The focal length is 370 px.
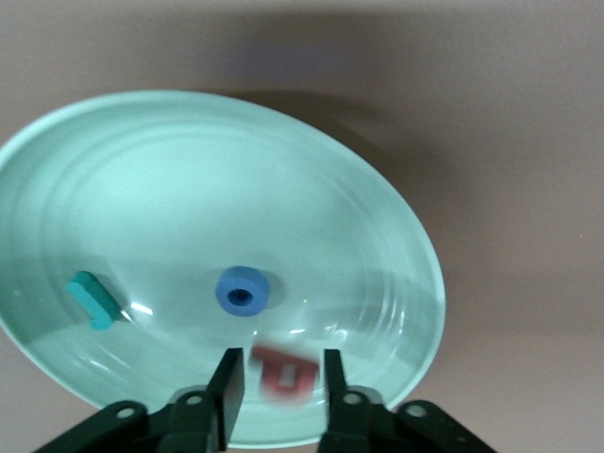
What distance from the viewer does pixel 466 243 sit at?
0.528 feet

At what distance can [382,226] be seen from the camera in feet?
0.478

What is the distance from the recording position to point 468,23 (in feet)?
0.384

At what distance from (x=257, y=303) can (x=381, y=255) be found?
2.45 inches

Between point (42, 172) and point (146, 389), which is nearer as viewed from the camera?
point (42, 172)

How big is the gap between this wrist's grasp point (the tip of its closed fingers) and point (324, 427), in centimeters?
6.4

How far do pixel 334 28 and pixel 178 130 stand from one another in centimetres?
6.5

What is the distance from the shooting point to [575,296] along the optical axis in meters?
0.173

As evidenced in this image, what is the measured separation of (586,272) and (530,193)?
2.10 inches

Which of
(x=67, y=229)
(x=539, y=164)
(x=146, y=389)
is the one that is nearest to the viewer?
(x=539, y=164)

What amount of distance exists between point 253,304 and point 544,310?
0.467ft

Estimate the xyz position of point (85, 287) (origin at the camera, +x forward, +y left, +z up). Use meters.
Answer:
(0.174, 0.105, -0.027)

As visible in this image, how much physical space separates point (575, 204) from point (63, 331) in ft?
0.803

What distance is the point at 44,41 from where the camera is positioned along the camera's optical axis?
127 millimetres

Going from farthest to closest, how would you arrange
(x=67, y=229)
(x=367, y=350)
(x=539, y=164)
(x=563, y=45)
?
(x=367, y=350), (x=67, y=229), (x=539, y=164), (x=563, y=45)

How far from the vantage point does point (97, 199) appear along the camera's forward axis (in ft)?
0.507

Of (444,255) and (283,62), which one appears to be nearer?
(283,62)

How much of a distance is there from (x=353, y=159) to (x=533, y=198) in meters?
0.084

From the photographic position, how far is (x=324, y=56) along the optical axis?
0.125 meters

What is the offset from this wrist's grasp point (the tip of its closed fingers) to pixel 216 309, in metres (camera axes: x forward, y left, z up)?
(0.020, 0.034, 0.023)

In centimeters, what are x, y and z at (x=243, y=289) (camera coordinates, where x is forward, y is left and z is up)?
(17.0, 2.8, -2.7)

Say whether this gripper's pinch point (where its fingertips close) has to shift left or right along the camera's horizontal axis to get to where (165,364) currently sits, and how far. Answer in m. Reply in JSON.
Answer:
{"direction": "left", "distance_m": 0.069}

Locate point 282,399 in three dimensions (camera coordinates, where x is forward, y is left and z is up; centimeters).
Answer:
(15.4, 0.9, -7.2)

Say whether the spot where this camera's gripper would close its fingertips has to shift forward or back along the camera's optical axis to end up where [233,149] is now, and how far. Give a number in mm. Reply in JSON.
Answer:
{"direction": "back", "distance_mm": 25}

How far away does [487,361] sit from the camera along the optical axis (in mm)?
200

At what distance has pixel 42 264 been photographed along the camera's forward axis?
0.167 meters

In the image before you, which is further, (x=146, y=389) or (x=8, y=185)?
(x=146, y=389)
